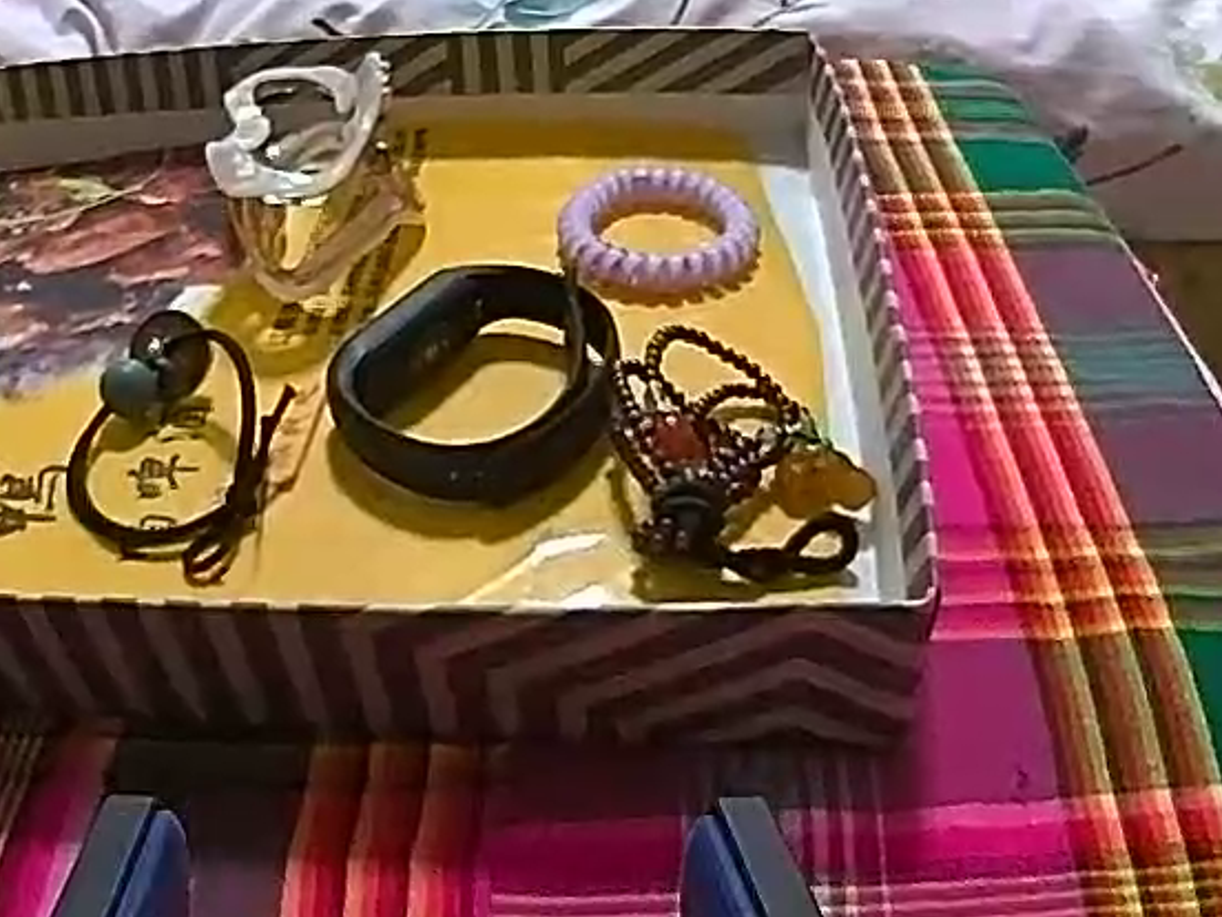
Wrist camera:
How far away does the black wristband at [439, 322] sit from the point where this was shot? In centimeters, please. 29.5
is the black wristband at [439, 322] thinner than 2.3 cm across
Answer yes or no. no
